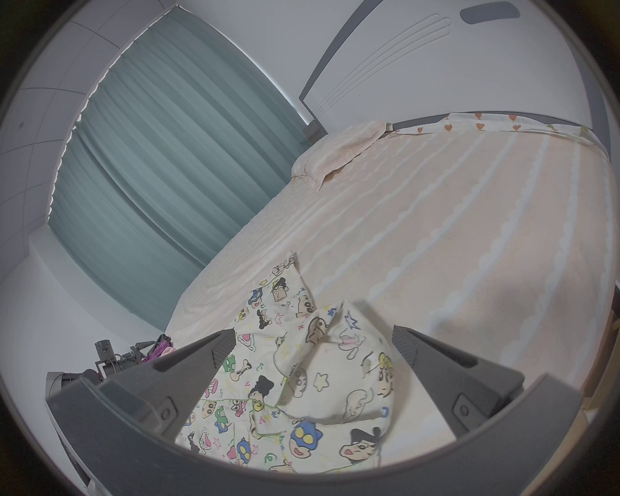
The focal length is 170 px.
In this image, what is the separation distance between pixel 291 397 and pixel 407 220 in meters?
0.309

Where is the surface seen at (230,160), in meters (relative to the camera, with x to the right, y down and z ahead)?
(-0.706, -0.785, 1.301)

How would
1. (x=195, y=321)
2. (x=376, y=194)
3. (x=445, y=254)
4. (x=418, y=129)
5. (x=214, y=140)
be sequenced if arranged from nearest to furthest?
(x=445, y=254), (x=376, y=194), (x=418, y=129), (x=195, y=321), (x=214, y=140)

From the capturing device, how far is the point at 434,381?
48mm

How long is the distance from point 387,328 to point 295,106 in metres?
1.674

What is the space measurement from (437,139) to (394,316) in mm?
483

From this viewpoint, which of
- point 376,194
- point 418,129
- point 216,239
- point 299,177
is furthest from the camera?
point 216,239

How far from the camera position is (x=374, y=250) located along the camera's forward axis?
0.829 feet

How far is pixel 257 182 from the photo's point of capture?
1459 millimetres

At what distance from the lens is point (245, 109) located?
3.737 feet

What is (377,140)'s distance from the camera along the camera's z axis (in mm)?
592

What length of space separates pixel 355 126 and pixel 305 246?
62.9 cm

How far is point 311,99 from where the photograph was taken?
868mm

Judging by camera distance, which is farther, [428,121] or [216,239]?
[216,239]

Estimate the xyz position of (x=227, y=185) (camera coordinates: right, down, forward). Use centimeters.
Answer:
(-75.0, -58.0, 138.7)

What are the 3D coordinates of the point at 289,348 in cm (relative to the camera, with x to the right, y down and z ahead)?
(-2.4, 11.9, 18.0)

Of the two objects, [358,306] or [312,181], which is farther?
[312,181]

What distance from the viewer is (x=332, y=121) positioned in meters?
0.902

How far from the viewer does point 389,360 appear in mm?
123

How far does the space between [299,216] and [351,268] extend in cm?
33.2

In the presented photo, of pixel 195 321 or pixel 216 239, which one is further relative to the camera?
pixel 216 239

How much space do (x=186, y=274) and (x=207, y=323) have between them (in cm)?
156.3

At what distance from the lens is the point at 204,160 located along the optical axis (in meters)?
1.229
